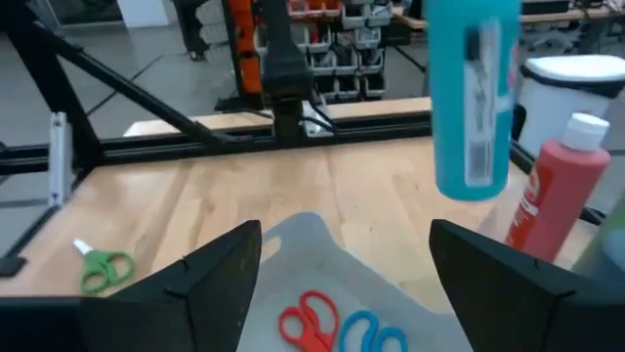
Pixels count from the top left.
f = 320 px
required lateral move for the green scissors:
Left
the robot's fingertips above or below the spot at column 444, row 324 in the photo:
Above
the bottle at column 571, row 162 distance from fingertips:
263 millimeters
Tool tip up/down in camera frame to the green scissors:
Down
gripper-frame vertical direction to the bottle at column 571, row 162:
Down
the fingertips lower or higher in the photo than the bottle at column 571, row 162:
Lower
